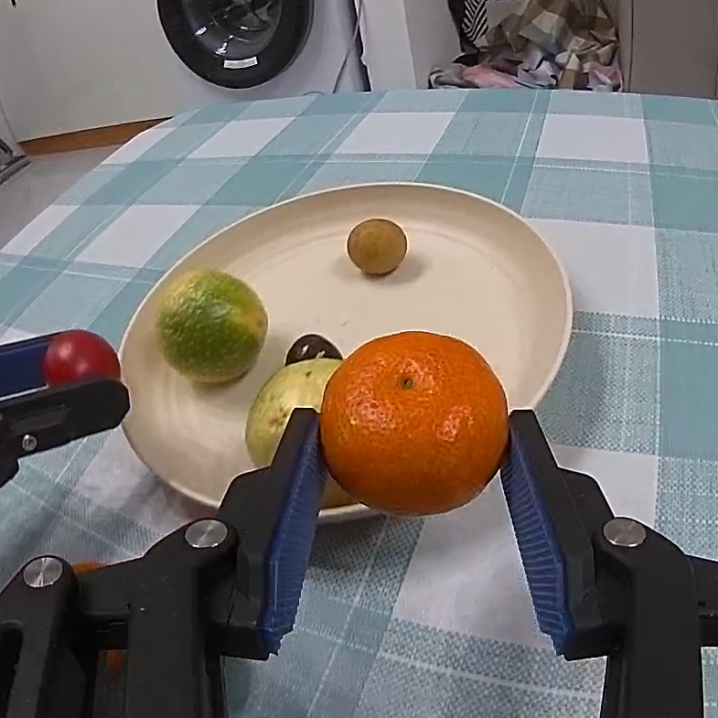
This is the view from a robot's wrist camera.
Suppose the small brown fruit at column 378, row 246 is pushed on its right side, camera view. Does it slide toward the tomato at column 78, row 353? yes
If I nudge the small brown fruit at column 378, row 246 closer to the tomato at column 78, row 353, which way does it travel in the photo, left or right? left
If the image were flipped top to bottom before planning, on which side, left or right, would the cream plate at column 479, row 279 appear? right
